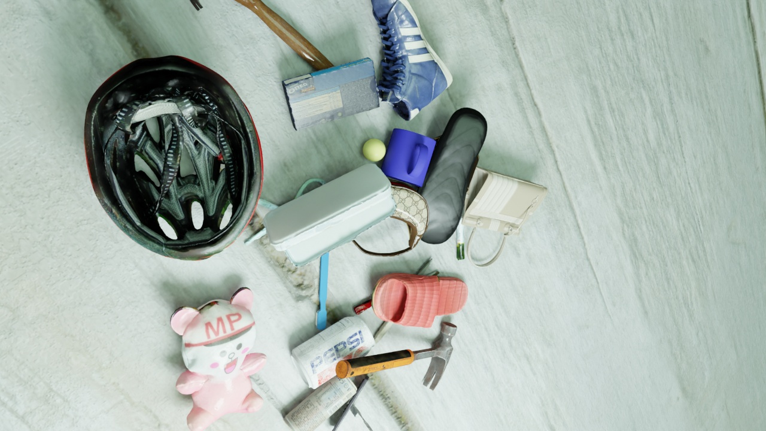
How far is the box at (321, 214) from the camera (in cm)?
89.8
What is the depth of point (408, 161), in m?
0.921
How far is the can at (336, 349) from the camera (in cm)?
97.7
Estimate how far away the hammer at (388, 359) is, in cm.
102.6
